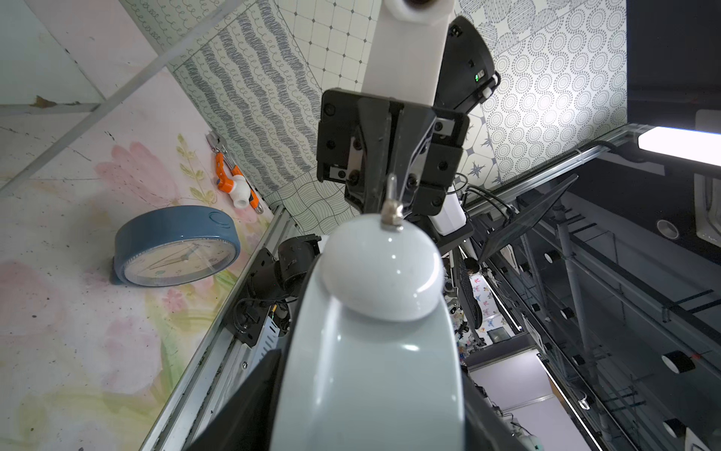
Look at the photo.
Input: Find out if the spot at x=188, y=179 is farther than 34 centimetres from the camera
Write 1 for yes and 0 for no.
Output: 1
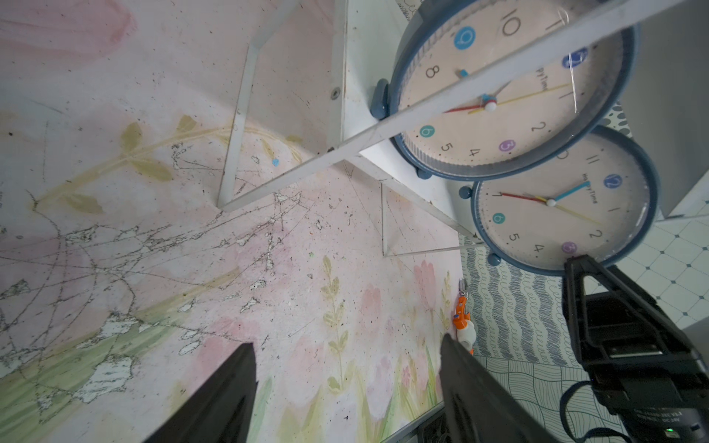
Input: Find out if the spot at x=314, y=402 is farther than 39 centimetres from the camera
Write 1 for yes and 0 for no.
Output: 0
